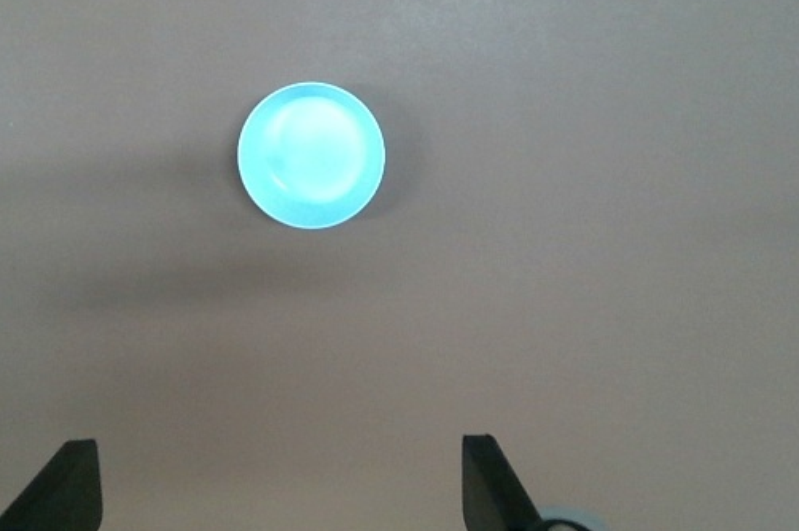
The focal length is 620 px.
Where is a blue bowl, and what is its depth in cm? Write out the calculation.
Location: (314, 155)
Opposite edges: (259, 208), (364, 103)
Size in the image = √((364 - 259)² + (208 - 103)²) = 148 px
True size ≈ 12.6 cm
Depth = focal length · true size / size in the image = 620 · 12.6 / 148 = 52.8 cm
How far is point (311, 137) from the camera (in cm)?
54.0
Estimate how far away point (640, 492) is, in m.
0.614
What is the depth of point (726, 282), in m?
0.559
